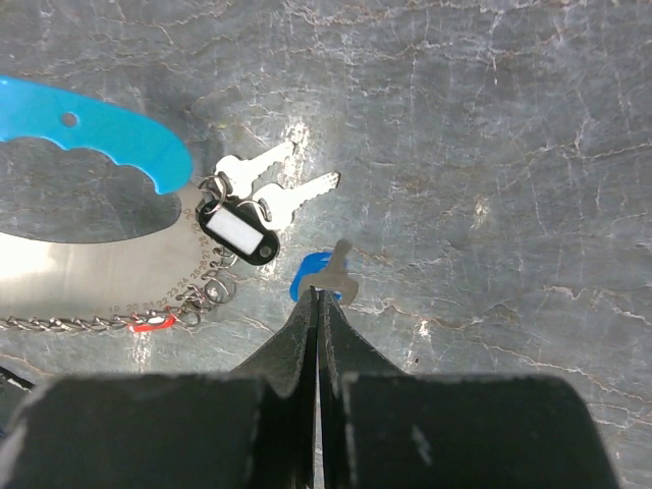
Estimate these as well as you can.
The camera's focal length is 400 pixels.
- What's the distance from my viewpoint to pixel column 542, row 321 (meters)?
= 0.197
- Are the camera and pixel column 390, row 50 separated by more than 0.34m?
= No.
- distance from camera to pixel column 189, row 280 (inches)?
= 9.7
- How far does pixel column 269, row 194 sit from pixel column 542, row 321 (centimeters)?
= 15.6
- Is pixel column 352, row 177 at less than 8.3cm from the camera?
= No.
